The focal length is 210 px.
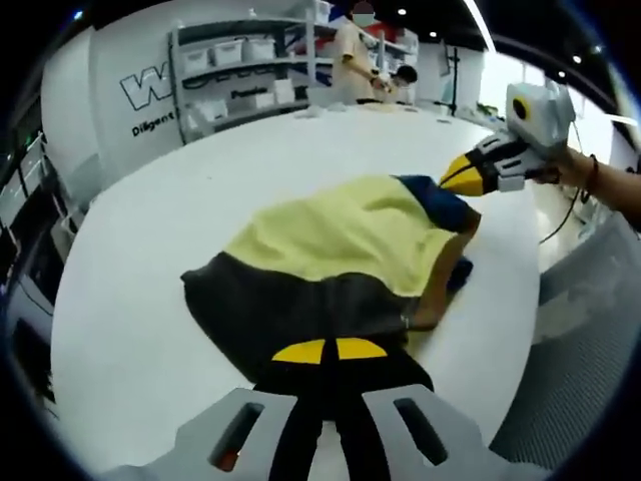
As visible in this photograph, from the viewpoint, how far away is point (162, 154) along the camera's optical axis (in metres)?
1.739

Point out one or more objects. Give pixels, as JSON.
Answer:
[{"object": "white table", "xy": [130, 271]}, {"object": "grey mesh chair", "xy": [591, 331]}]

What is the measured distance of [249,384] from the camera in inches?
5.08

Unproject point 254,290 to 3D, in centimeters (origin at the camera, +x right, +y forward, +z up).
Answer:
(-5.7, 16.3, -4.1)

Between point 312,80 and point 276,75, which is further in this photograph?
point 276,75

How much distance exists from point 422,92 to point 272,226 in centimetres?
539.0

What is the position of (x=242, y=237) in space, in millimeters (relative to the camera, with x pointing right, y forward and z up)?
(-78, 193, 2)

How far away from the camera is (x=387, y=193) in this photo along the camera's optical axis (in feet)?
0.715

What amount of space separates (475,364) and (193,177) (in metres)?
0.598

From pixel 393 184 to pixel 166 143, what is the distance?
2.590 meters

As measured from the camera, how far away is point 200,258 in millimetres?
232

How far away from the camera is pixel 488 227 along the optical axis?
0.257 meters

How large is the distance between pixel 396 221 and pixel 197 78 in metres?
2.690

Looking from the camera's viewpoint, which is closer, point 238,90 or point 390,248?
point 390,248

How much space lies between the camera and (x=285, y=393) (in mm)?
60

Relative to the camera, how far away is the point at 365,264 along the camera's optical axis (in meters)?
0.171

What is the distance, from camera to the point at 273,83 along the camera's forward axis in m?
1.849

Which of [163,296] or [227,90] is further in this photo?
[227,90]
